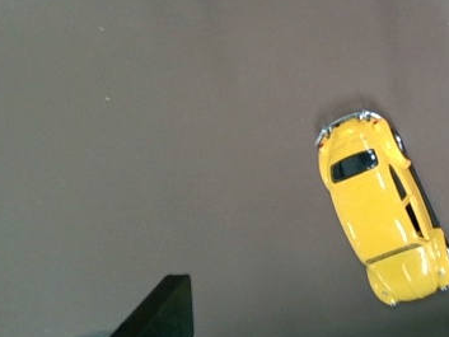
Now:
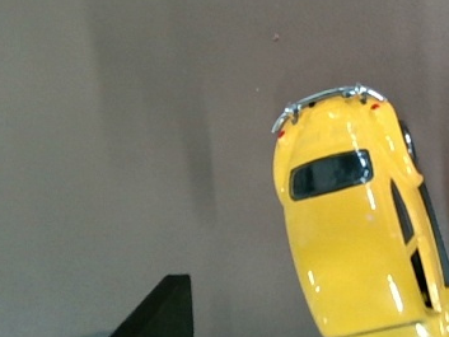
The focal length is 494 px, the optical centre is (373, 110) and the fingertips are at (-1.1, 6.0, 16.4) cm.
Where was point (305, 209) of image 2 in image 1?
[341, 187]
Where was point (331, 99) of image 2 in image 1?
[348, 121]
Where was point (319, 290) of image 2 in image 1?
[355, 233]
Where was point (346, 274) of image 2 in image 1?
[370, 222]
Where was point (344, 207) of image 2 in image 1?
[363, 184]
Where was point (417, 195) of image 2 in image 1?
[407, 171]
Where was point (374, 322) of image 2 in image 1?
[390, 247]
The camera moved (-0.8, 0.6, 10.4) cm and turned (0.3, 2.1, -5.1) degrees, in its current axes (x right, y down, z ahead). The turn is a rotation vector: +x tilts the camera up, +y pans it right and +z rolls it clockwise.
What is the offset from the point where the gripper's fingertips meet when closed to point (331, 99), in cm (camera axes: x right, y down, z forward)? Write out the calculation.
Match in image 1: (348, 121)
Lens distortion: small, but the point shifts too little to triangulate reliably
Depth ≈ 15.9 cm
Right of the camera = (x − centre x) × depth ÷ focal length = (331 − 373) × 15.9 ÷ 494 = -1.4 cm
Down from the camera = (y − centre y) × depth ÷ focal length = (99 − 110) × 15.9 ÷ 494 = -0.4 cm
From the fingertips = (right, down, depth) − fingertips = (-1.4, -0.4, 15.9) − (-1.1, 6.0, 16.4) = (-0.3, -6.4, -0.5) cm
Between the fingers? no
